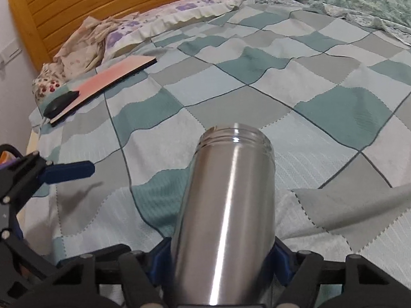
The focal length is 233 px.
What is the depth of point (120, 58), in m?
0.60
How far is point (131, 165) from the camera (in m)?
0.25
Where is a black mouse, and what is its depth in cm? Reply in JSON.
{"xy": [61, 102], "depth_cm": 42.4}
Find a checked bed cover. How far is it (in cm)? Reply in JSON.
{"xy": [329, 92], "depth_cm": 27.6}
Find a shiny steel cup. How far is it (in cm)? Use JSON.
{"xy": [224, 211], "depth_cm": 11.2}
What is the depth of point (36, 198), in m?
0.25
